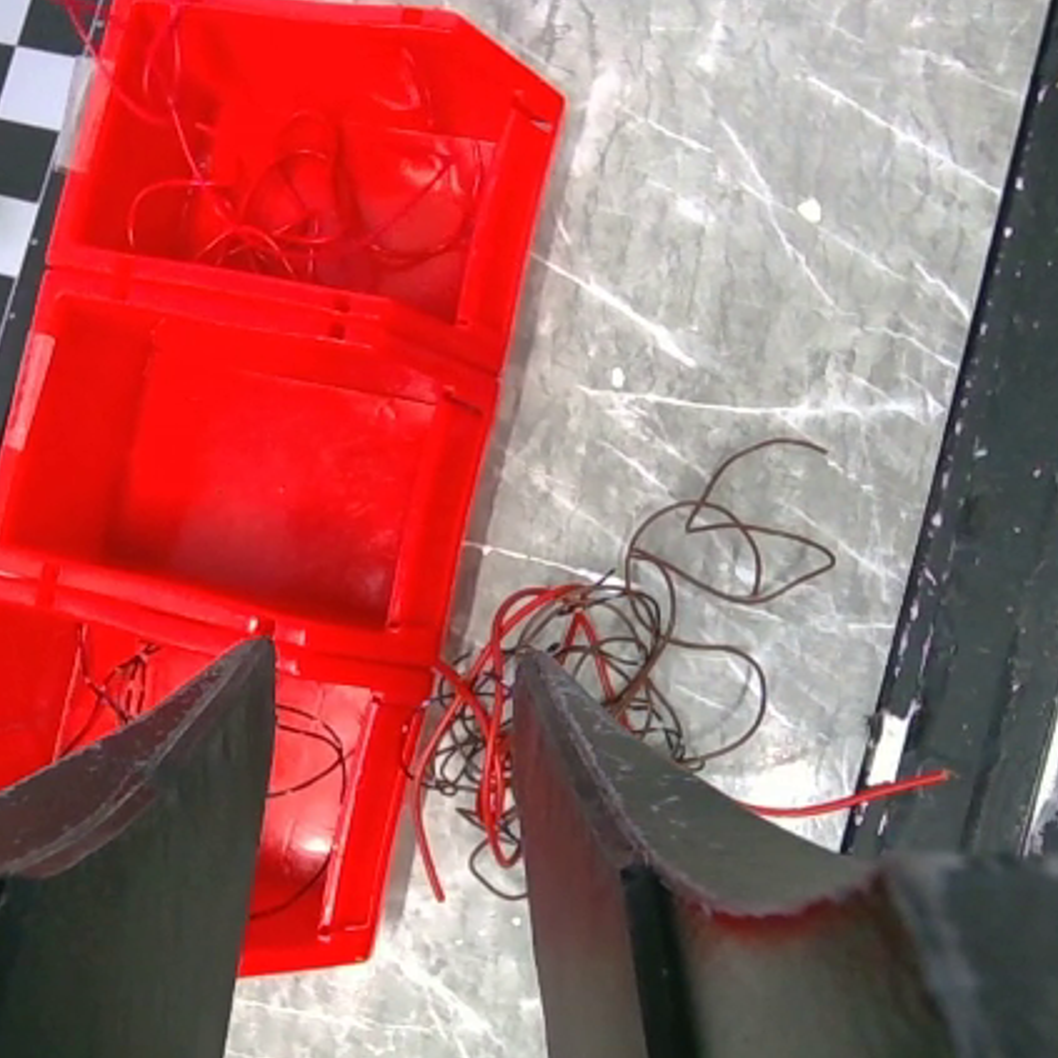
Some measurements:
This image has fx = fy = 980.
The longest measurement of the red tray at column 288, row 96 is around 18.2 cm.
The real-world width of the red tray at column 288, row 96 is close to 11.6 cm.
